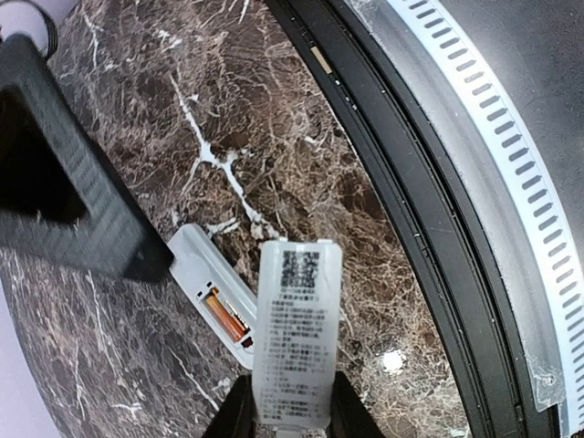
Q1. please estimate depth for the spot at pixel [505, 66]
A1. 17.6 centimeters

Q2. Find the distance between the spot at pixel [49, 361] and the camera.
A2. 39.2 centimeters

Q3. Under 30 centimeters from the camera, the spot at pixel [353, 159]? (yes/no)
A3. yes

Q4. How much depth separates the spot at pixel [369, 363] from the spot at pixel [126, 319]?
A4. 8.8 centimeters

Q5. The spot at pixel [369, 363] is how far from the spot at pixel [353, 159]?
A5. 15.7 centimeters

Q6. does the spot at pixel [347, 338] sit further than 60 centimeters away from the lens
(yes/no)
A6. no

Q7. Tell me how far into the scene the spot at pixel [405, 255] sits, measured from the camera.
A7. 21.3 centimeters

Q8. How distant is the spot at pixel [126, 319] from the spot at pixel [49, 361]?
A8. 27.2 centimeters

